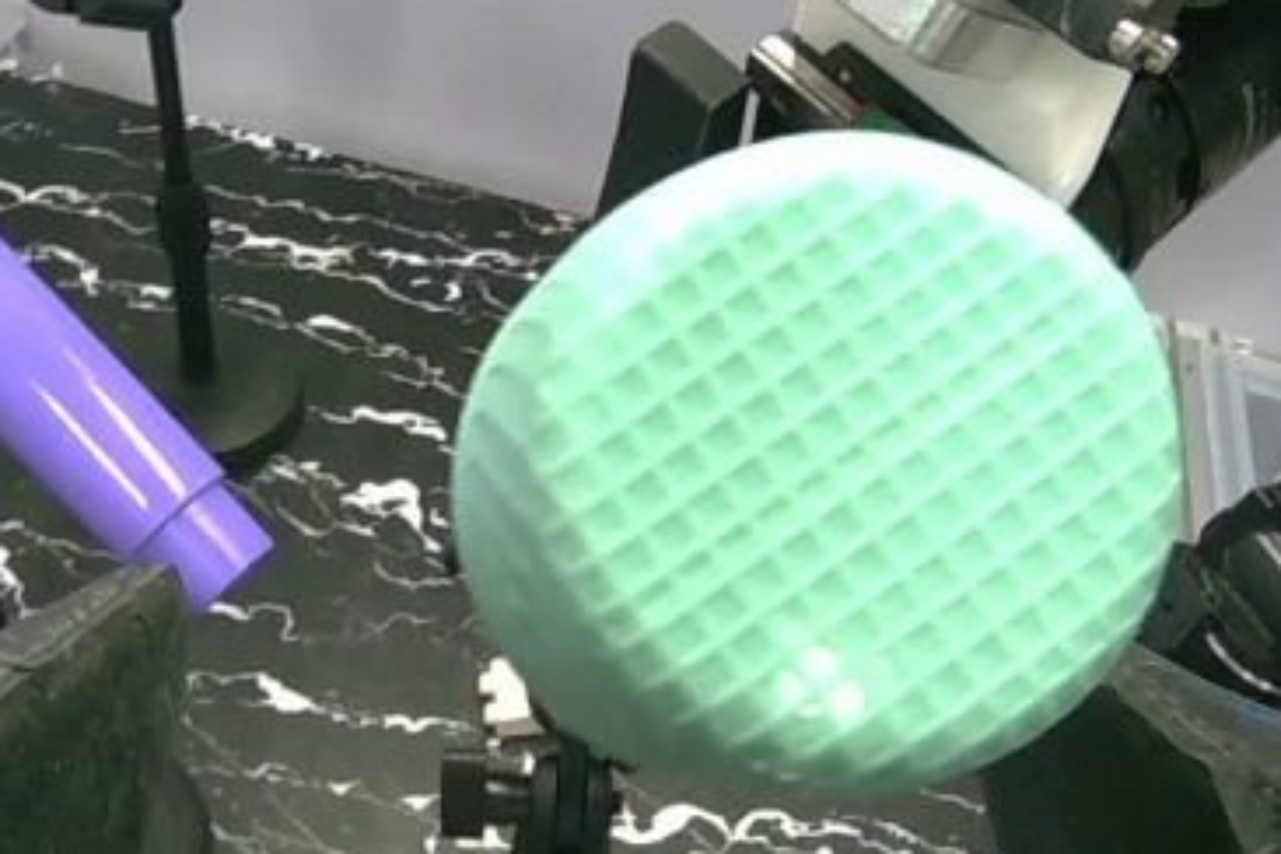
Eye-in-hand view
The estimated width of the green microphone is 48 millimetres.
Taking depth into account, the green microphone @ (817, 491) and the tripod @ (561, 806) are 272 millimetres apart.
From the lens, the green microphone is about 88 millimetres away.
